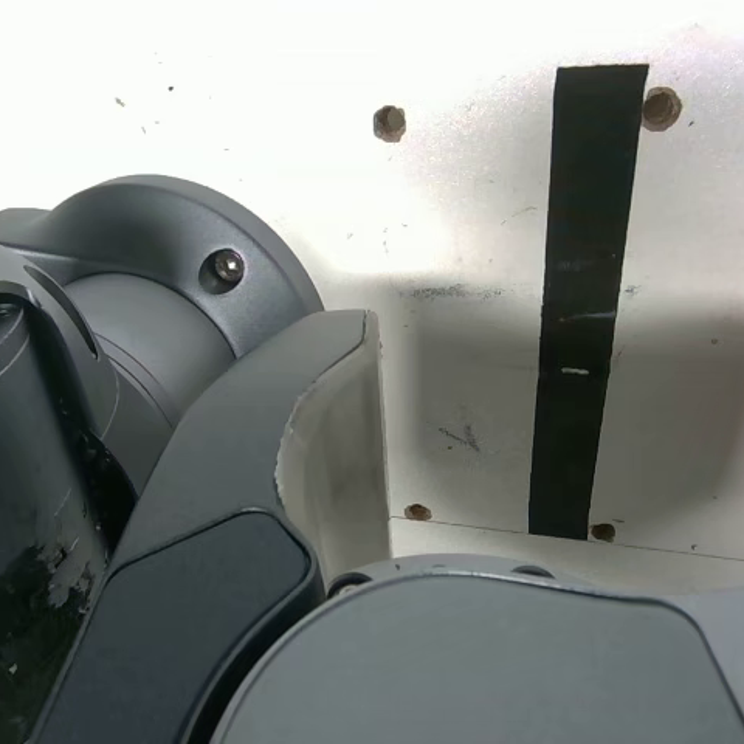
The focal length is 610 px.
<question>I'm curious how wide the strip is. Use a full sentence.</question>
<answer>The physical width of the strip comes out to 19 mm.</answer>
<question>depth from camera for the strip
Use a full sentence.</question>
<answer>The depth of the strip is 141 mm.</answer>
